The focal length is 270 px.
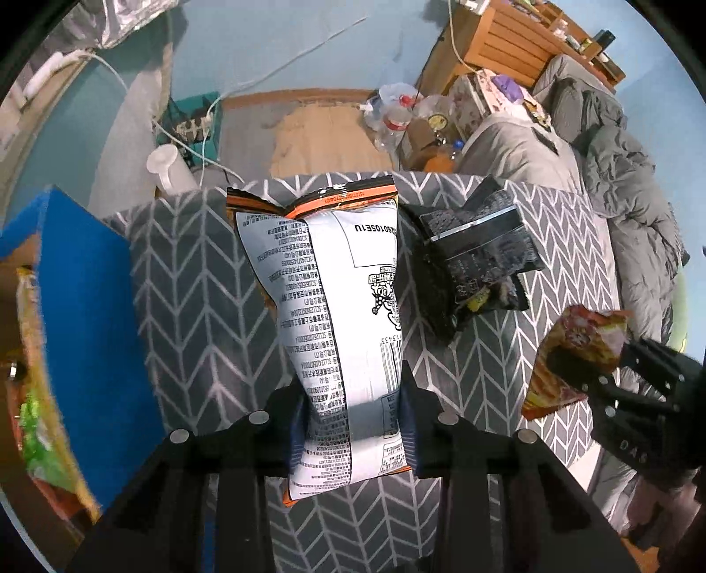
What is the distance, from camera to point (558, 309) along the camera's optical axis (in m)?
0.24

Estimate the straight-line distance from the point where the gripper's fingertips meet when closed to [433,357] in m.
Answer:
0.10

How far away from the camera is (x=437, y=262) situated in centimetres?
16.8

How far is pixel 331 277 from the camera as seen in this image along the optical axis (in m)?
0.09

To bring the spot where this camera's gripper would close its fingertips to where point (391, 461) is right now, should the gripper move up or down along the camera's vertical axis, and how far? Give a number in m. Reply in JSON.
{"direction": "down", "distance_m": 0.038}

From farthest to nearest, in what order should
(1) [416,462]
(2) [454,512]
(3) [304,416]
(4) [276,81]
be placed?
1. (4) [276,81]
2. (3) [304,416]
3. (1) [416,462]
4. (2) [454,512]

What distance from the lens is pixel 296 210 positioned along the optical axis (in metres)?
0.11

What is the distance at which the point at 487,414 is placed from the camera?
0.21 meters

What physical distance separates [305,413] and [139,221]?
0.22m

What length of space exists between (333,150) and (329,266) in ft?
3.57

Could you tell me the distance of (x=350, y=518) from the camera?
169mm

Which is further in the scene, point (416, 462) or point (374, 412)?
point (374, 412)

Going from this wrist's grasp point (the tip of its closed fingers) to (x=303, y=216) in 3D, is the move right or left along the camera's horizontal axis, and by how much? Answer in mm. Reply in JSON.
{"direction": "left", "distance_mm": 19}

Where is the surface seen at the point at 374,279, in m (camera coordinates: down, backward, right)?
(-0.006, -0.097, 0.009)

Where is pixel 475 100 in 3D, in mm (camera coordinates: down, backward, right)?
(-710, -708, 449)

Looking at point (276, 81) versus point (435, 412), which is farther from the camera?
point (276, 81)

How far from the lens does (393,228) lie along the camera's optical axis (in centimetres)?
10.9

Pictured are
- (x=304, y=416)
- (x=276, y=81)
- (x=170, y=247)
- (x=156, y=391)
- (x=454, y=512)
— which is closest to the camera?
(x=454, y=512)

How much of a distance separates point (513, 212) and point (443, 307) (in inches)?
3.69

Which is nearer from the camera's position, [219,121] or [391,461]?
[391,461]

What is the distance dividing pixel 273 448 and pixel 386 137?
1.16m

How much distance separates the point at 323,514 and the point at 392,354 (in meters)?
0.17

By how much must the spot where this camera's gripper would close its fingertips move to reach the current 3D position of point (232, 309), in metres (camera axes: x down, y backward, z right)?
(-0.026, -0.053, -0.086)

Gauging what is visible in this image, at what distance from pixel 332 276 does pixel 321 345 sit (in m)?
0.02

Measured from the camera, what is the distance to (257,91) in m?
0.90

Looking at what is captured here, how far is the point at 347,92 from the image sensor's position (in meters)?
1.02

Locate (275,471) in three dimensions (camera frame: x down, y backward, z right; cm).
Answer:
(4.9, -6.2, -2.1)
